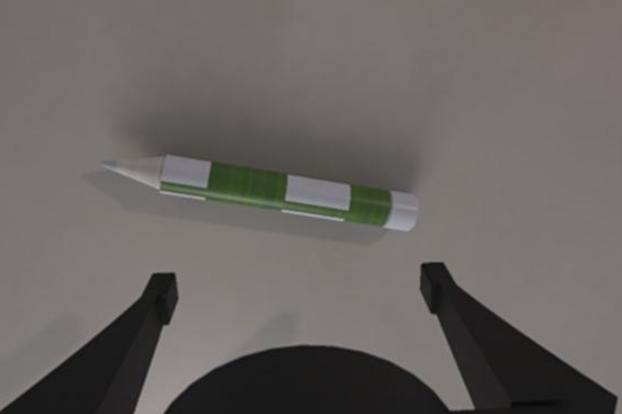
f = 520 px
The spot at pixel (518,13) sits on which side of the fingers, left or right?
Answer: right
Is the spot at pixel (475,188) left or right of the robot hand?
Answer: right
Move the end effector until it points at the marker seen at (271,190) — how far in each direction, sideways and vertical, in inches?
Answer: left 0, up 1
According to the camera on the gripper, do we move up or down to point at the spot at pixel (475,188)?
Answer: up
